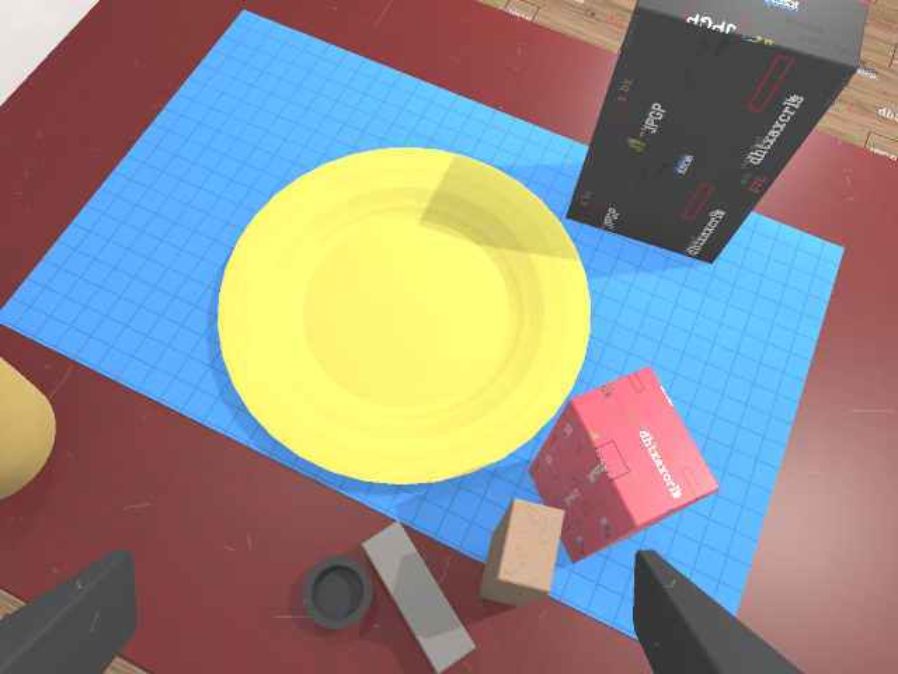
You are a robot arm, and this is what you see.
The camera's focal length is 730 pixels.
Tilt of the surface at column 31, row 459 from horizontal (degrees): 86
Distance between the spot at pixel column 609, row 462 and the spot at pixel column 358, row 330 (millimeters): 215
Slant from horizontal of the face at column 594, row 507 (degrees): 90
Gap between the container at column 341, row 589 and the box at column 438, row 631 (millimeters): 5
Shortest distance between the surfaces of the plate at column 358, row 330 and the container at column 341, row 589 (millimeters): 42
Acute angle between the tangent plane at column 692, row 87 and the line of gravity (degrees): 0
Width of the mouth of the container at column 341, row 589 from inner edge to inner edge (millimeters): 28
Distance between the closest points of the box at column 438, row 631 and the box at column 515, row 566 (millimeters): 17
